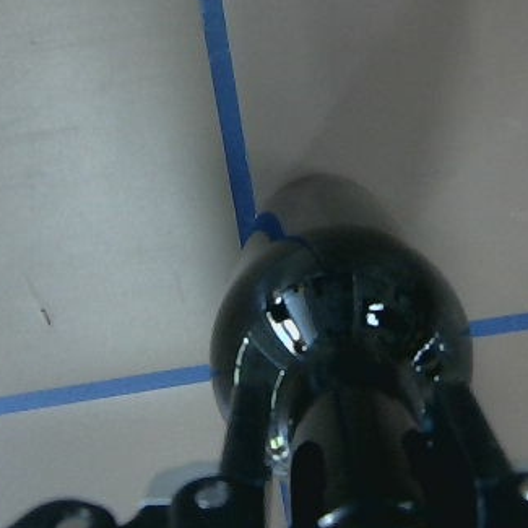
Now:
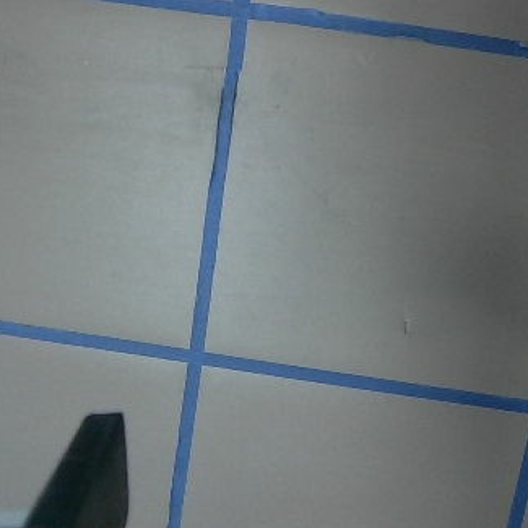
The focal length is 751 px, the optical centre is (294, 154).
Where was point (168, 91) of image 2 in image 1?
out of view
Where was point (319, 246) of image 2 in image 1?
out of view
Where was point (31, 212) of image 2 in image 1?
out of view
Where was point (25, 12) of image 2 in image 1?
out of view
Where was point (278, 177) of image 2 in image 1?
out of view
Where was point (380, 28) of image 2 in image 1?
out of view
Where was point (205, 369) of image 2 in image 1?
out of view
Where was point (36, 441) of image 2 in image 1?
out of view
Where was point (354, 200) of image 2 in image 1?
out of view
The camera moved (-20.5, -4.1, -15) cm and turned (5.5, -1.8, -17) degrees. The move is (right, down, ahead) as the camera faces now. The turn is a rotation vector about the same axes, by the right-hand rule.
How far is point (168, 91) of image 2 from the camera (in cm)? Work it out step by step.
Match in image 1: out of view, so can't triangulate
Depth ≈ 48.4 cm
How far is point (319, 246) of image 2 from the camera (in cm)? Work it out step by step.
Match in image 1: out of view, so can't triangulate
Depth ≈ 50.0 cm
